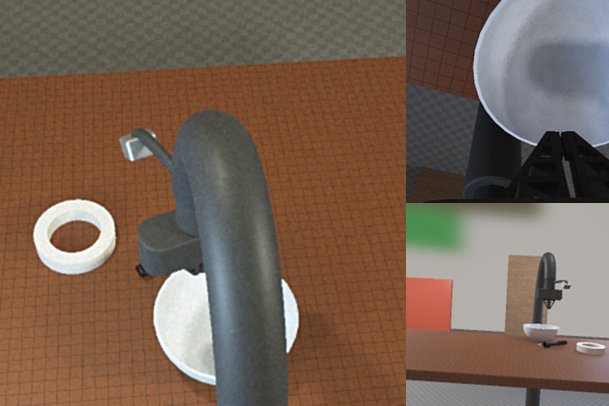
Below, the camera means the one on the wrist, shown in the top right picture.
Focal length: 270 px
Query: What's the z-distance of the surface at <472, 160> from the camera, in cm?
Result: Its depth is about 42.4 centimetres.
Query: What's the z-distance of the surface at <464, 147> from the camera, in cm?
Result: Its depth is about 133.0 centimetres.
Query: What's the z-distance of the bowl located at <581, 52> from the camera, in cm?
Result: Its depth is about 28.1 centimetres.
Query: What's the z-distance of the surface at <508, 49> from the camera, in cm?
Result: Its depth is about 26.8 centimetres.
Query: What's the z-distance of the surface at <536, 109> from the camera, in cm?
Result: Its depth is about 29.5 centimetres.
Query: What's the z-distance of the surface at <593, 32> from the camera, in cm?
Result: Its depth is about 26.8 centimetres.
